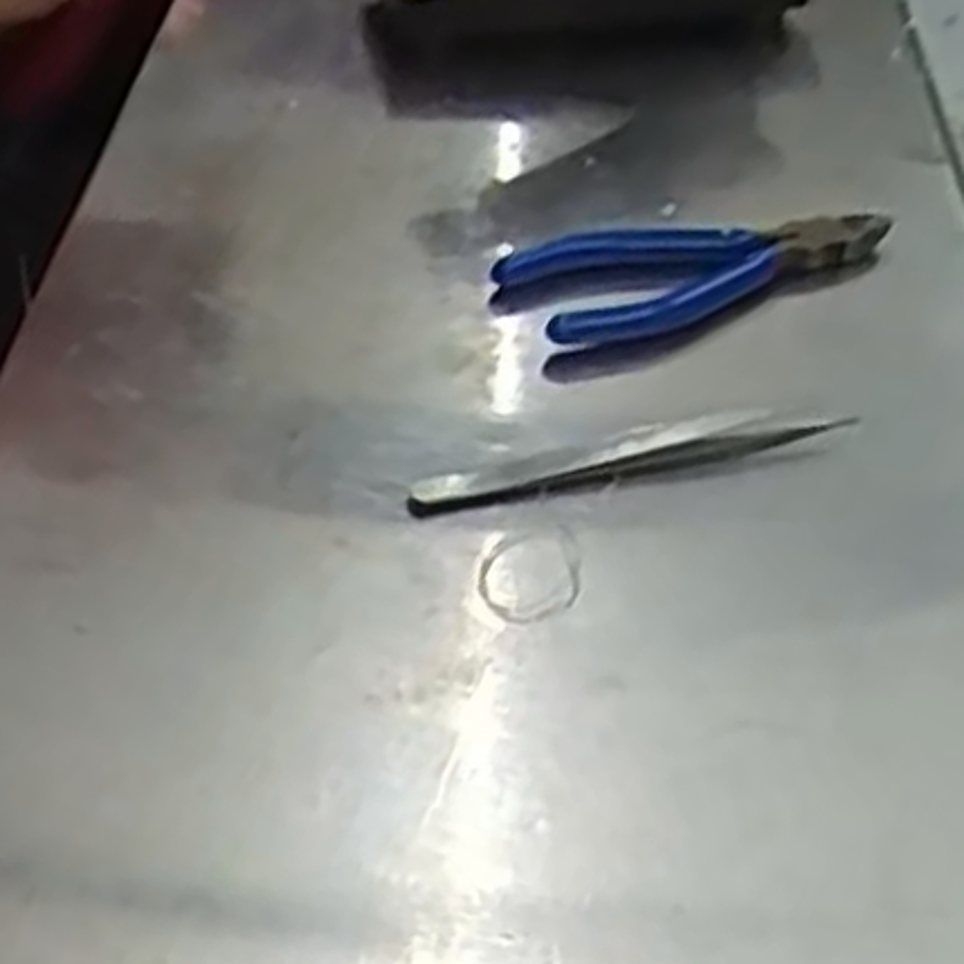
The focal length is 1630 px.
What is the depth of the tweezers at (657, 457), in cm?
45.5
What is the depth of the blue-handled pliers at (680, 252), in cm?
52.4
